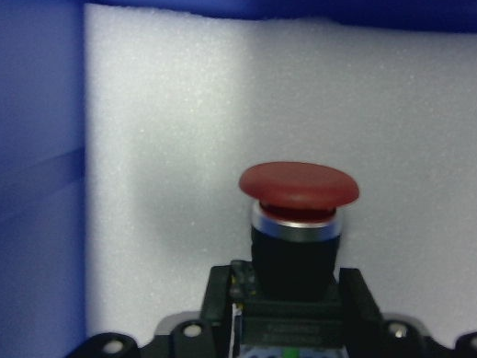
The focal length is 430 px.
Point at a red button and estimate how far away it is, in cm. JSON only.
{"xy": [293, 185], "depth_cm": 13.3}
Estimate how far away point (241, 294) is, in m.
0.135
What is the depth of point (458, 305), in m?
0.168
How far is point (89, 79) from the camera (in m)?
0.156
